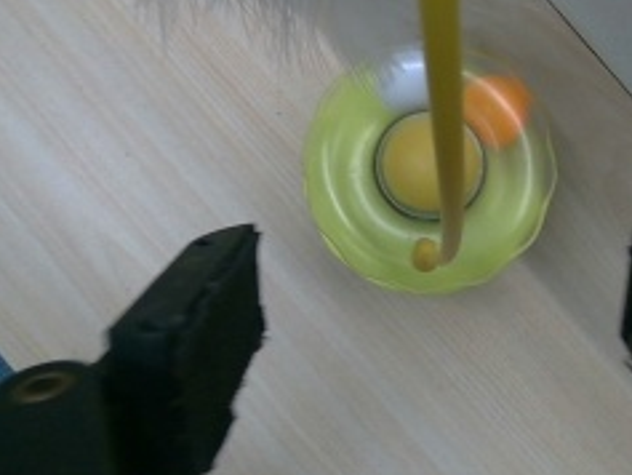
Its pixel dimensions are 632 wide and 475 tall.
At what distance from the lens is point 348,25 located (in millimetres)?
246

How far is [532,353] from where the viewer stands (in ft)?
0.774

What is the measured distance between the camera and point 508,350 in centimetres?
23.7

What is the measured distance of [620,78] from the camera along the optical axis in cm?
22.6

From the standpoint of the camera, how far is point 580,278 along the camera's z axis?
0.234m

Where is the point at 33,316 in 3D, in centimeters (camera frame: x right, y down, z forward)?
(-11.7, 3.3, 26.1)

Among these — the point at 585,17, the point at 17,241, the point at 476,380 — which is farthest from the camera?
the point at 17,241

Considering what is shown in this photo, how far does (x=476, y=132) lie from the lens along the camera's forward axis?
0.195m

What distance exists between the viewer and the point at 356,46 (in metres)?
0.246

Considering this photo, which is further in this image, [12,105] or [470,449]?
[12,105]

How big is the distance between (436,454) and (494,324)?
0.060m

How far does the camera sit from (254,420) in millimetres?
250

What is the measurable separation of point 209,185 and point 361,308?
8.3cm

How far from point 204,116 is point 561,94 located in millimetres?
153

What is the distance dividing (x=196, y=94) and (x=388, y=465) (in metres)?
0.177

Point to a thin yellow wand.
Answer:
(441, 68)

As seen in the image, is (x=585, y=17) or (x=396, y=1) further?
(x=396, y=1)

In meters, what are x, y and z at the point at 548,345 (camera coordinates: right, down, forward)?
(0.098, 0.046, 0.235)

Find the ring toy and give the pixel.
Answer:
[428, 180]
